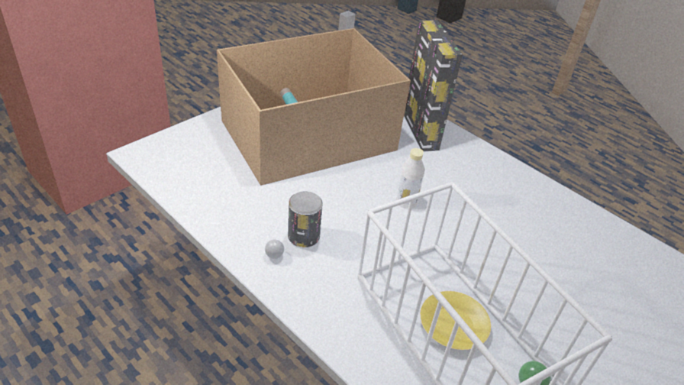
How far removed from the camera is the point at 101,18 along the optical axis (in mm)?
2244

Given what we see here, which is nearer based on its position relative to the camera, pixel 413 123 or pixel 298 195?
pixel 298 195

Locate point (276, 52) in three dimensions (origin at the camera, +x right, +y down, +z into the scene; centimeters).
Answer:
(-17.6, -37.8, 156.9)

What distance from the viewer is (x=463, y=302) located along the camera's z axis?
1.20 metres

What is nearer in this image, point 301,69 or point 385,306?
point 385,306

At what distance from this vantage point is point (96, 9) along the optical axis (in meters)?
2.21

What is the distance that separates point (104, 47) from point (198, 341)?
3.976ft

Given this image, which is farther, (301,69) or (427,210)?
(301,69)

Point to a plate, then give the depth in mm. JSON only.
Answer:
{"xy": [446, 322], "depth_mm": 1168}

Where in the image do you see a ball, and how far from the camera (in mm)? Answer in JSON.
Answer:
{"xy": [274, 249], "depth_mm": 1235}

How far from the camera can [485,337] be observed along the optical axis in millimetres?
1131

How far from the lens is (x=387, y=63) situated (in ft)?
4.99

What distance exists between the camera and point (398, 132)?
154.9cm

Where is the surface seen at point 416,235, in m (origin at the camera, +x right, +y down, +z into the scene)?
(0.173, 0.100, 1.353)

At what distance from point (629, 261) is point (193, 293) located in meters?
1.63

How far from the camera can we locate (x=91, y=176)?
259.4cm

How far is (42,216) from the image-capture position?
8.497 ft

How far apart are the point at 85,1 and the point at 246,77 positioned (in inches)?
39.22

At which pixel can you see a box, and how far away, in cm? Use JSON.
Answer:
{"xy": [431, 84], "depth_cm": 148.9}

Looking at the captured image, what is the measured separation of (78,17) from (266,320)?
4.429 ft
